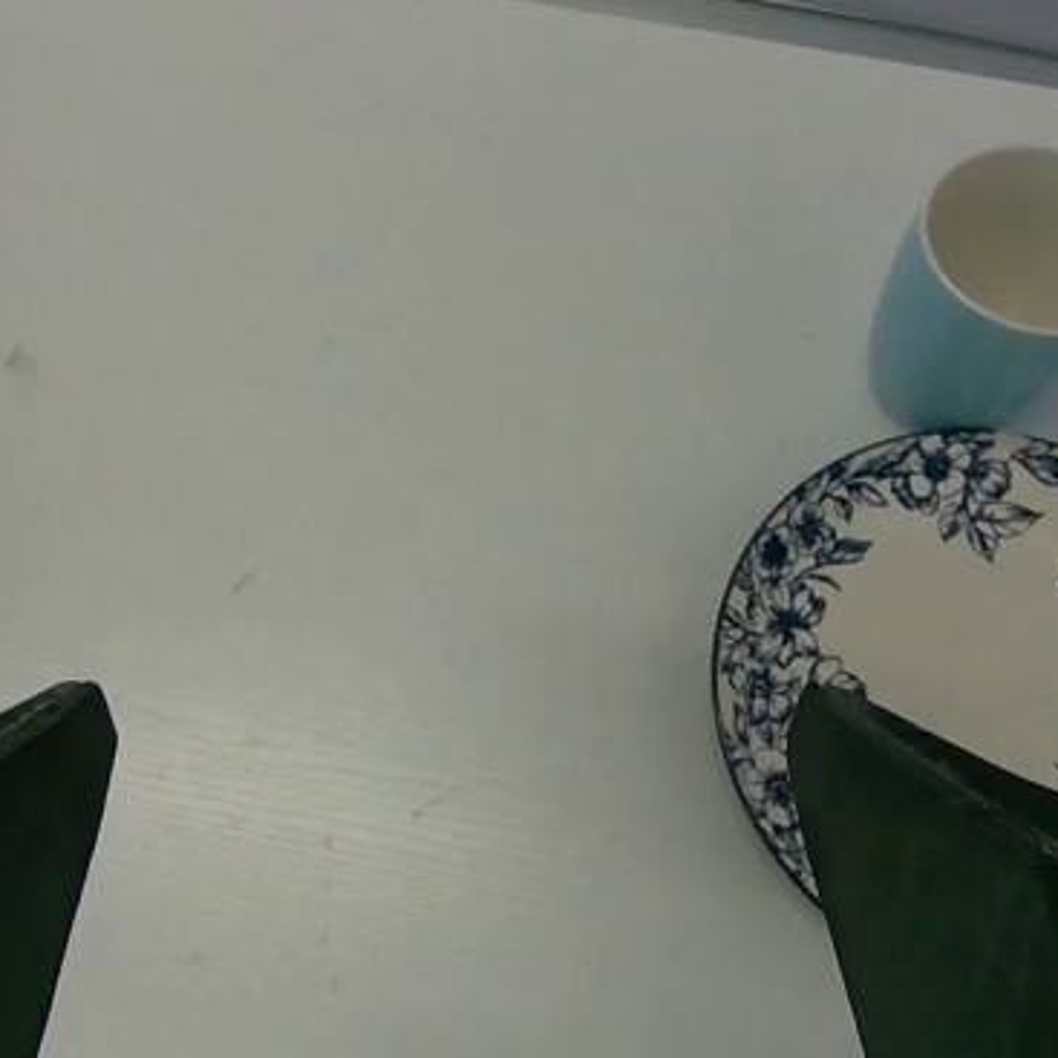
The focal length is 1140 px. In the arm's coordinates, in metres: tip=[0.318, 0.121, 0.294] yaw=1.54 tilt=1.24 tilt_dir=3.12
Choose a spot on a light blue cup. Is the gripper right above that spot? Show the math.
Light blue cup: pixel (1024, 269)
Spot straight below the gripper: (482, 896)
Error right in the picture ~ 0.215 m
Error up in the picture ~ 0.226 m
Picture right, in the arm's axes = (cos(yaw), sin(yaw)) = (cos(1.54), sin(1.54)) = (0.031, 1.000)
Picture up, in the arm's axes = (-sin(yaw), cos(yaw)) = (-1.000, 0.031)
Move = error right * picture right + error up * picture up = 0.215 * (0.031, 1.000) + 0.226 * (-1.000, 0.031) = (-0.219, 0.222) m
Goal = tip + move = (0.318, 0.121) + (-0.219, 0.222) = (0.099, 0.343) m
Length of the move = sqrt((-0.219)**2 + 0.222**2) = 0.312 m
Lined up (within 0.02 m)? 0.312 >= 0.02, so no
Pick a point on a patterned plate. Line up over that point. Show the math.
Patterned plate: pixel (1001, 586)
Spot straight below the gripper: (482, 896)
Error right in the picture ~ 0.210 m
Error up in the picture ~ 0.117 m
Picture right, in the arm's axes = (cos(yaw), sin(yaw)) = (cos(1.54), sin(1.54)) = (0.031, 1.000)
Picture up, in the arm's axes = (-sin(yaw), cos(yaw)) = (-1.000, 0.031)
Move = error right * picture right + error up * picture up = 0.210 * (0.031, 1.000) + 0.117 * (-1.000, 0.031) = (-0.110, 0.214) m
Goal = tip + move = (0.318, 0.121) + (-0.110, 0.214) = (0.208, 0.335) m
Length of the move = sqrt((-0.110)**2 + 0.214**2) = 0.241 m
Lined up before the move (within 0.02 m)? 0.241 >= 0.02, so no
